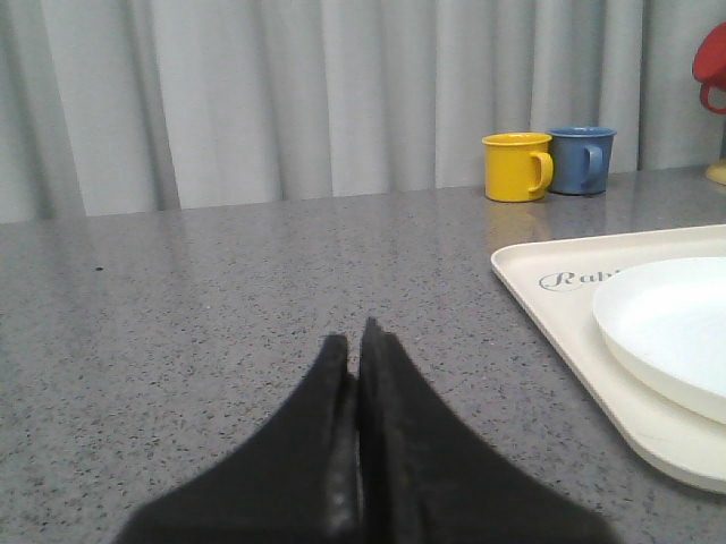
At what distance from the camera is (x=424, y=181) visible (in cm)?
72.8

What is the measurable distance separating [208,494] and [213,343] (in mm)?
309

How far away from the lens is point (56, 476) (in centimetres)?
24.9

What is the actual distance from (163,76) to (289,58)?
14.9cm

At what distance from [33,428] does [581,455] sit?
10.42 inches

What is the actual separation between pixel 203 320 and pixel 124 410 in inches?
4.17

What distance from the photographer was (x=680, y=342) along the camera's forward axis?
1.023ft

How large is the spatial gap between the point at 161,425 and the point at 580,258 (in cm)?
32.7

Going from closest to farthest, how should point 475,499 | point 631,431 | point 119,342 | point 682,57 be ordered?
point 475,499
point 631,431
point 119,342
point 682,57

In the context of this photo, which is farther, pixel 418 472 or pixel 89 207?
pixel 89 207

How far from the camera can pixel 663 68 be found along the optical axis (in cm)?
69.9

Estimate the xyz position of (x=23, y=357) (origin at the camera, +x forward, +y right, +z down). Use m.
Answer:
(0.361, -0.219, 0.071)

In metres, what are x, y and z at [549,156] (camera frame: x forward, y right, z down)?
(0.596, 0.198, -0.096)

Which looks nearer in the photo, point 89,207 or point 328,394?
point 328,394

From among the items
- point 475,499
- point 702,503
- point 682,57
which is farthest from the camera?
point 682,57

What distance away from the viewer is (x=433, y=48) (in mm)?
679

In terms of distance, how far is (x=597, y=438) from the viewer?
0.247 meters

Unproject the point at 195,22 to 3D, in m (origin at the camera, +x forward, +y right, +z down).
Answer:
(0.644, -0.193, -0.259)

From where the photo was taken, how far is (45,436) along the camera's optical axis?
10.95 inches

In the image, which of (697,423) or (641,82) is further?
(641,82)

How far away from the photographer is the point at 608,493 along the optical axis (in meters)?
0.216

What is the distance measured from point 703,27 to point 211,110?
1.991 feet

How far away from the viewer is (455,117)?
2.287 ft
